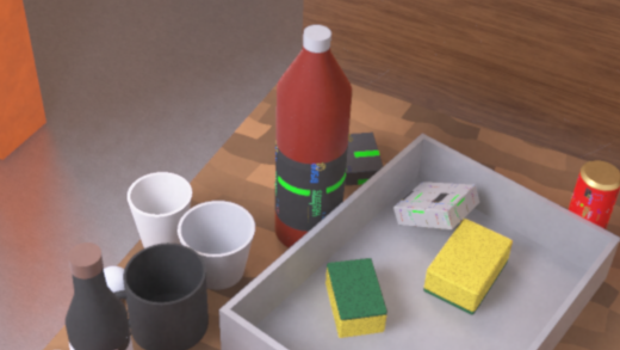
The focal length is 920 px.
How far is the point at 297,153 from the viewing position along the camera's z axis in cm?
108.4

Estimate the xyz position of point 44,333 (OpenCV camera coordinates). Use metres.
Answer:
(-0.517, 0.309, 1.856)

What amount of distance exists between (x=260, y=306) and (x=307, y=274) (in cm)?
8.8

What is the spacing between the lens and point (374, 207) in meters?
1.229

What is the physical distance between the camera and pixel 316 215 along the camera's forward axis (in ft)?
3.775

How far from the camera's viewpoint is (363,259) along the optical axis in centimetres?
113.4

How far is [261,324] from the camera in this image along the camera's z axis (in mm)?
1108

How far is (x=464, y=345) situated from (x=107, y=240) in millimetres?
1133

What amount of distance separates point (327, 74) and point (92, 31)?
1.722 metres

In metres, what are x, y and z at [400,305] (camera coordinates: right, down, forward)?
(0.111, 0.159, 1.134)

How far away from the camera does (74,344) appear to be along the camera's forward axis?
931 millimetres

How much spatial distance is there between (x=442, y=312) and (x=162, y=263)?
34.2 centimetres

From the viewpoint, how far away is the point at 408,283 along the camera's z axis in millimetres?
1160

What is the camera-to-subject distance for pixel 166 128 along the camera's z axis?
2.318 meters

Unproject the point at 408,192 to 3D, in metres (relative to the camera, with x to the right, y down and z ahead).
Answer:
(0.137, 0.025, 1.279)

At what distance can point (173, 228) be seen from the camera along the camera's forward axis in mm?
1149
